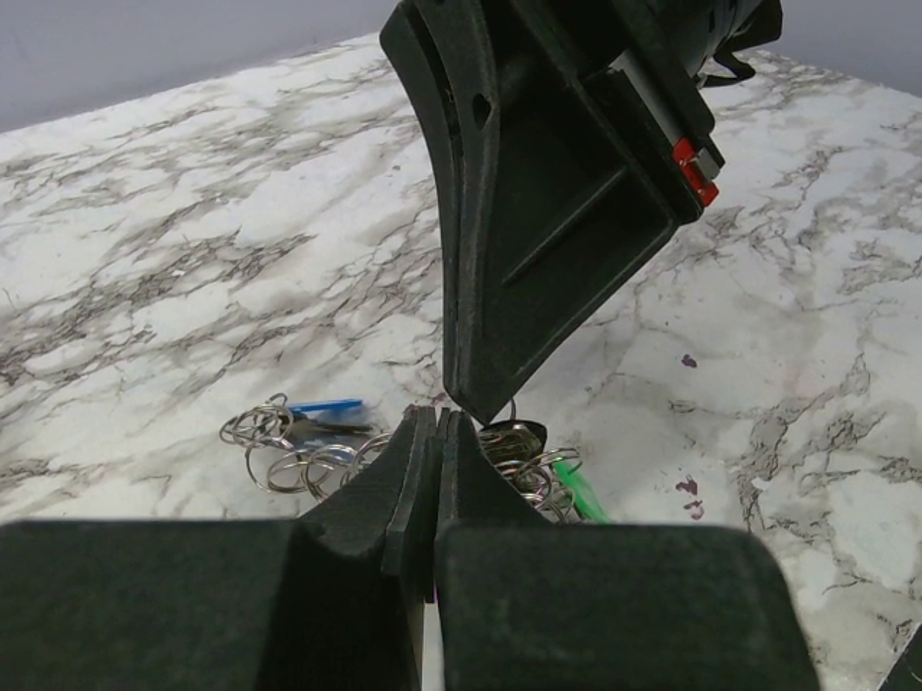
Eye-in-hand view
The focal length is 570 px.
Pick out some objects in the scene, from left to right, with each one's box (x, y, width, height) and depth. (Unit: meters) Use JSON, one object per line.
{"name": "tangled silver metal wire", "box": [219, 394, 171, 107], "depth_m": 0.276}
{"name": "green plastic piece", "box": [552, 459, 59, 64], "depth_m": 0.250}

